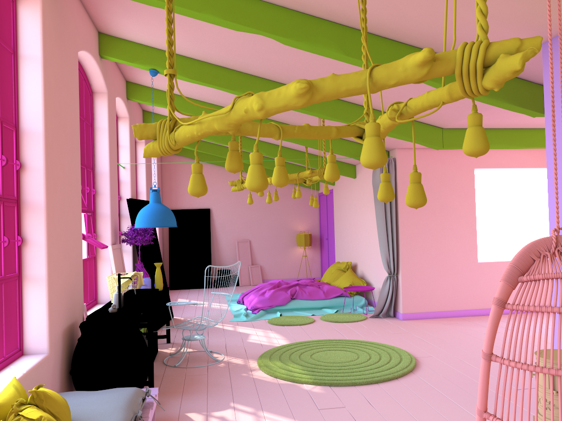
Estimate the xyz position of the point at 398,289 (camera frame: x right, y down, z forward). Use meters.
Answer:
(2.03, 1.27, 8.38)

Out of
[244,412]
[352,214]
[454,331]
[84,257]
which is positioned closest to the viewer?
[244,412]

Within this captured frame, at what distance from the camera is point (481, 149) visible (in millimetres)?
1908

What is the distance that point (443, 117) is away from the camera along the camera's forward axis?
620cm

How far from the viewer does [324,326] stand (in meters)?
7.91

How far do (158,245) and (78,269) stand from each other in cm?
425

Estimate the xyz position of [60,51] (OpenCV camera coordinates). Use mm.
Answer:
(-1995, -1494, 4406)

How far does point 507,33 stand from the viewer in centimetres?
387

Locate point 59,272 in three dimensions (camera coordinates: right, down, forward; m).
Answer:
(-1.91, 0.49, 4.20)

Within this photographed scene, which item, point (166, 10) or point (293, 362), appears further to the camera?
point (293, 362)

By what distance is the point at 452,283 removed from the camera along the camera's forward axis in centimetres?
840

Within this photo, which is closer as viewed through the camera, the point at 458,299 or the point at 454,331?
the point at 454,331

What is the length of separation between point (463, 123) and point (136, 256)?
5796 millimetres

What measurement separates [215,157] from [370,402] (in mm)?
10149

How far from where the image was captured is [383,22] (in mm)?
4141

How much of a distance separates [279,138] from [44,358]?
2.58 m

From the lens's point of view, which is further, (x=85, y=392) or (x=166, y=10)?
(x=85, y=392)

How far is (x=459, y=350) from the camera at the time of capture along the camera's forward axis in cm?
625

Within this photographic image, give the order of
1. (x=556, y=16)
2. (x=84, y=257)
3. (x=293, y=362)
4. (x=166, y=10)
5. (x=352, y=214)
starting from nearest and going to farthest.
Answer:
(x=166, y=10) → (x=556, y=16) → (x=293, y=362) → (x=84, y=257) → (x=352, y=214)

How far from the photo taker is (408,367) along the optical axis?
5.47 meters

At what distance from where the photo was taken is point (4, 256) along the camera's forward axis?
11.7ft

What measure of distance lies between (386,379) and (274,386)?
1.18 meters

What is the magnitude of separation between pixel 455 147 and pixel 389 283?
285 cm
